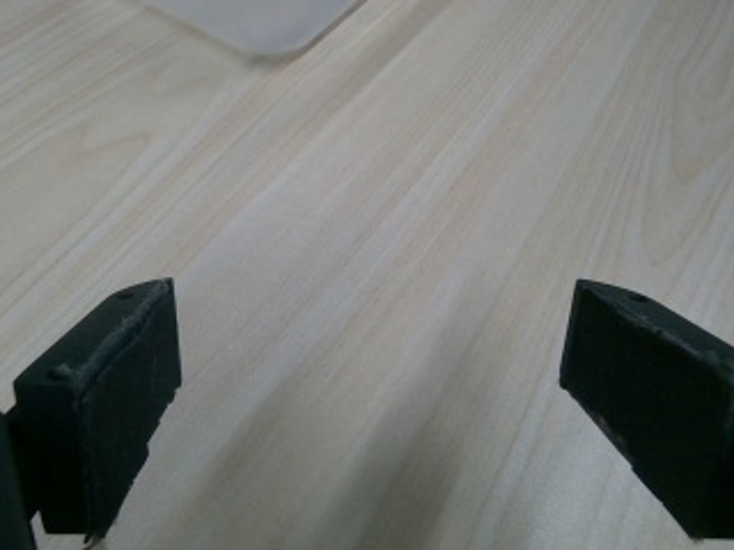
The distance between the lens and the surface at (375, 175) is 17 centimeters.
The 3D distance between the surface at (88, 237) and the surface at (258, 191) comes to 6 centimeters.
Of the surface at (604, 425) and the surface at (404, 120), the one nearer the lens is the surface at (604, 425).
Of the surface at (719, 448) and the surface at (145, 134), the camera is farther from the surface at (145, 134).
The camera's distance to the surface at (88, 237) comes out to 15 centimeters.
The camera sees the surface at (258, 191) at a depth of 17 centimeters.
